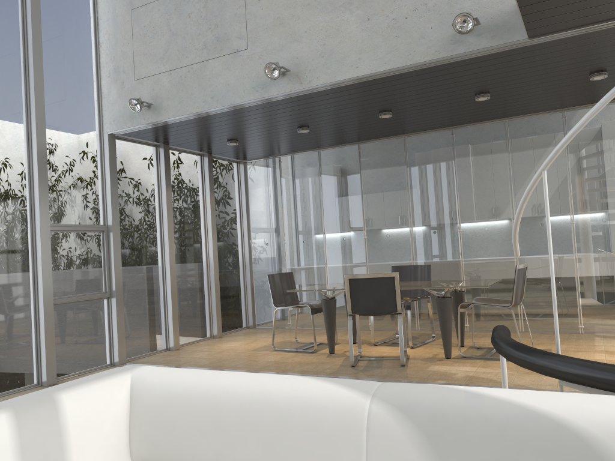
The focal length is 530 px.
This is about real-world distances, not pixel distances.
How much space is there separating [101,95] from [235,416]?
532 centimetres

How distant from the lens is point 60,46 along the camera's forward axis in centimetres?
584

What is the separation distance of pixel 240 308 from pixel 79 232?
319cm

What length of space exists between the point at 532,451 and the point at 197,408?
3.84 ft

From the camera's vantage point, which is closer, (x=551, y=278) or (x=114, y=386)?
(x=114, y=386)

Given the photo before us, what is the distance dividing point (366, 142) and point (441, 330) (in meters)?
3.24

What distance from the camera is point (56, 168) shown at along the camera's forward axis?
5680 millimetres

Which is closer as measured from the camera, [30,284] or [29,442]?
[29,442]

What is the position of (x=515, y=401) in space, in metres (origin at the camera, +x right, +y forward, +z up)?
(0.61, 1.56, -0.50)

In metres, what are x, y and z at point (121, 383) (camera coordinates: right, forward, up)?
(-0.77, 2.22, -0.64)

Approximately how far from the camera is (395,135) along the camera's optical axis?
7395mm

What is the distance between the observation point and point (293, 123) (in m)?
6.29

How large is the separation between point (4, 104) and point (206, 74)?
198 centimetres

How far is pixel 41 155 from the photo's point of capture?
541 centimetres

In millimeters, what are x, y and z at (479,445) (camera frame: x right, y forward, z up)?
(493, 1525, -615)

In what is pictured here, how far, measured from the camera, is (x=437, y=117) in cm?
643

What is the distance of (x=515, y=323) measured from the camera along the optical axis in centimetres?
515

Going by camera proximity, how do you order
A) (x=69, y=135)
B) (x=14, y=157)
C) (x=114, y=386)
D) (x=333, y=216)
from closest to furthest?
1. (x=114, y=386)
2. (x=14, y=157)
3. (x=69, y=135)
4. (x=333, y=216)

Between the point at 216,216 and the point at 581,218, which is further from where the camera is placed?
the point at 216,216

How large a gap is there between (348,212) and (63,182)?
3.81 m

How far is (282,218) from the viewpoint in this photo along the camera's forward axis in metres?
8.25

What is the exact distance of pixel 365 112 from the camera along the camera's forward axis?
19.6 ft

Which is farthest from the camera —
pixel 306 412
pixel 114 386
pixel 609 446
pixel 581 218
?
pixel 581 218
